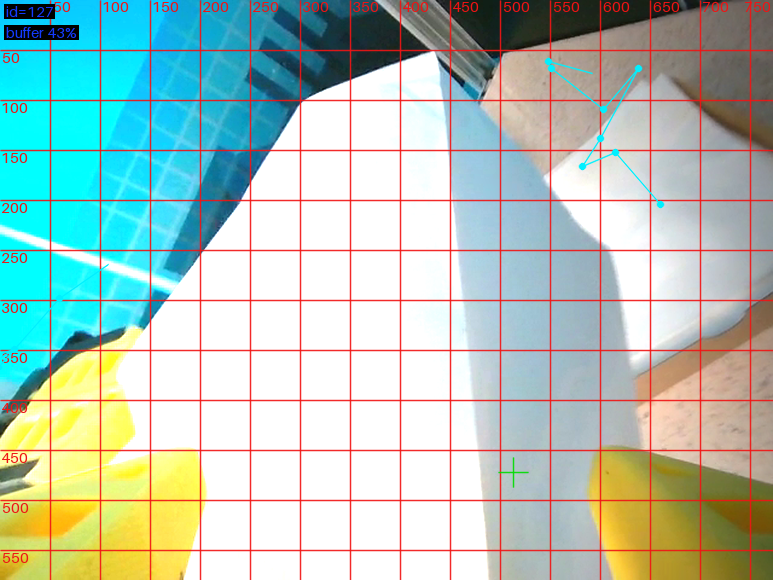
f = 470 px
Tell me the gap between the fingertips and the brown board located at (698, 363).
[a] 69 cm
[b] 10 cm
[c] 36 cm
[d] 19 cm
c
